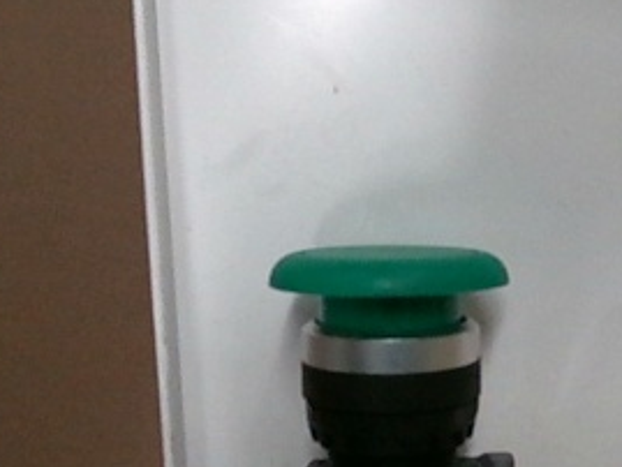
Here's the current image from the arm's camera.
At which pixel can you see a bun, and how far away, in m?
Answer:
not found
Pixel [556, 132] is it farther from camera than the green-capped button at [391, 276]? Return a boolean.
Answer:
true
